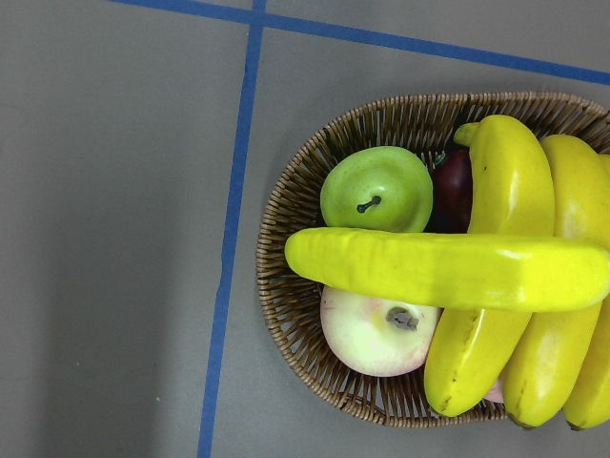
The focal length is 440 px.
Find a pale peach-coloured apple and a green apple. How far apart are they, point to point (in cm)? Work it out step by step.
Pale peach-coloured apple: at (379, 338), depth ≈ 26.7 cm
Green apple: at (377, 190), depth ≈ 27.8 cm
Difference across the image ≈ 9.1 cm
Depth difference = 27.8 - 26.7 = 1.1 cm
Total distance = √(difference across the image² + depth difference²) = √(9.1² + 1.1²) = 9.2 cm
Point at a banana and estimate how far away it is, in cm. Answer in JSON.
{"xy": [513, 197], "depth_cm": 23.3}
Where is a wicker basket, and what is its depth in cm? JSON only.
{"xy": [416, 123], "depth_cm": 31.7}
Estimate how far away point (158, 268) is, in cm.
32.8
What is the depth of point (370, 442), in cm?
35.0
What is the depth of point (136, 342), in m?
0.33
